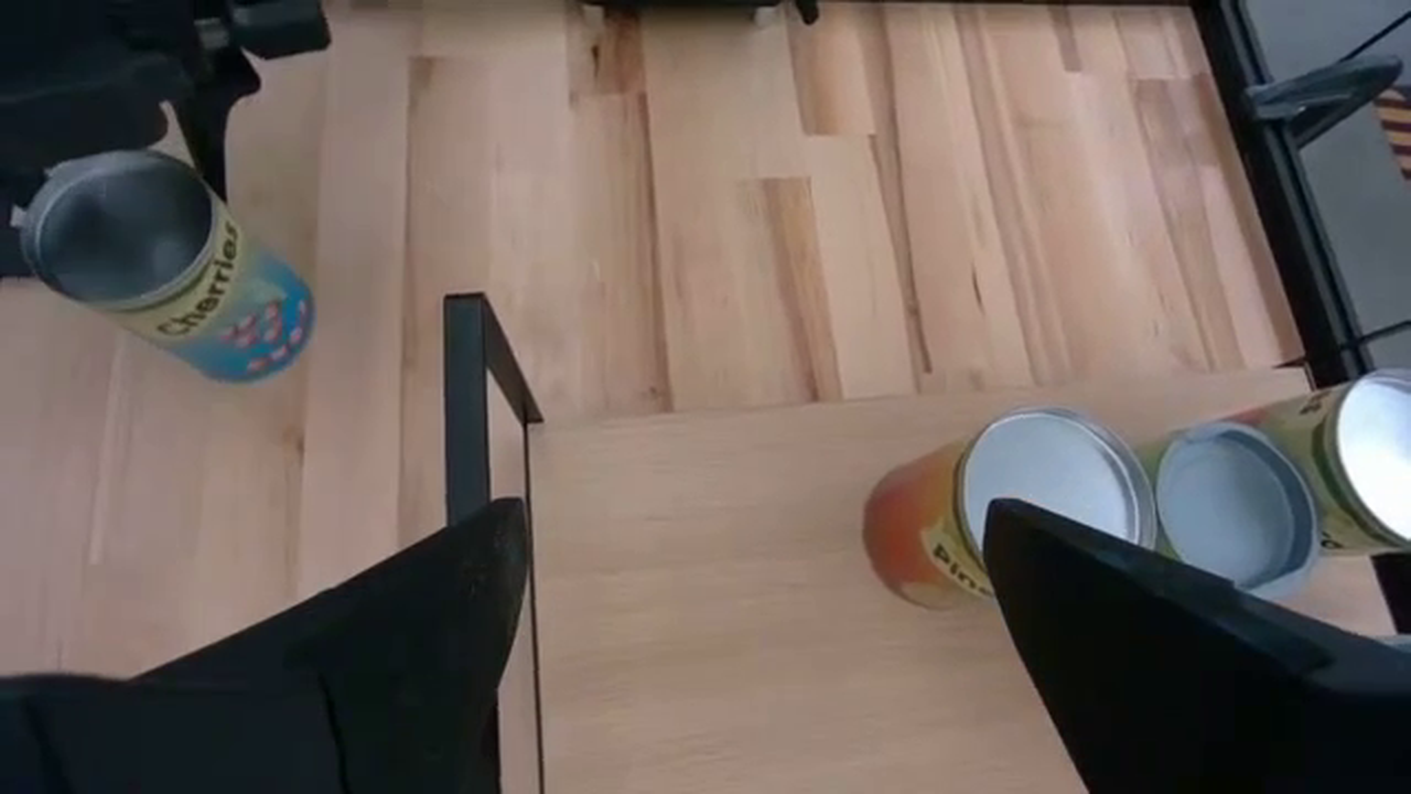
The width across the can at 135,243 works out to 6.1 cm.
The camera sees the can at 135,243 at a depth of 24.9 cm.
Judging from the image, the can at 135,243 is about 12.0 cm long.
